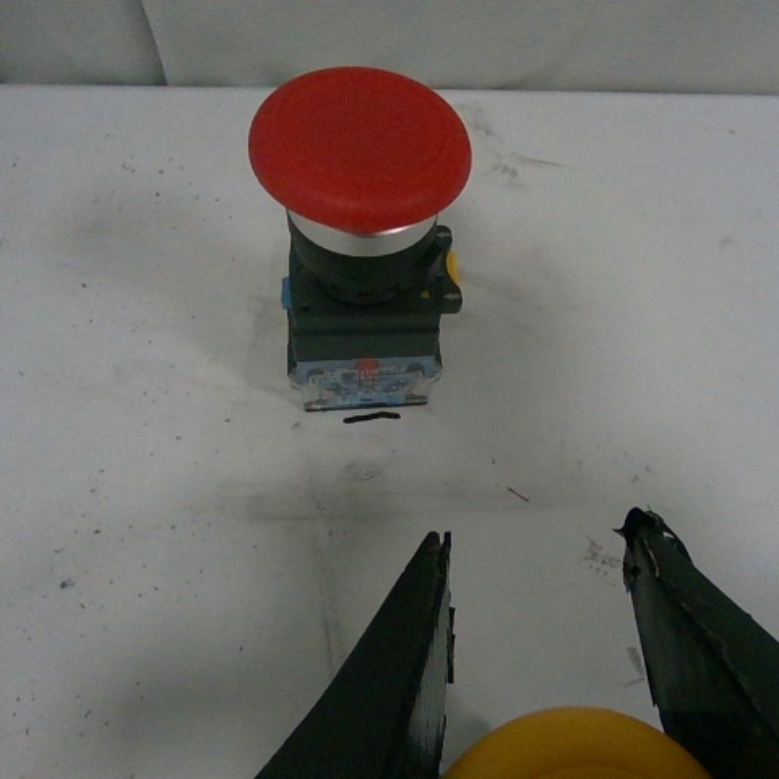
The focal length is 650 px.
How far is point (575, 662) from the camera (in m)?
0.146
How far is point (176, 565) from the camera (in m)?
0.144
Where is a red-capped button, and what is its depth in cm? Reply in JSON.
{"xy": [359, 150], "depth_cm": 11.0}
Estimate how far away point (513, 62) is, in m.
0.225
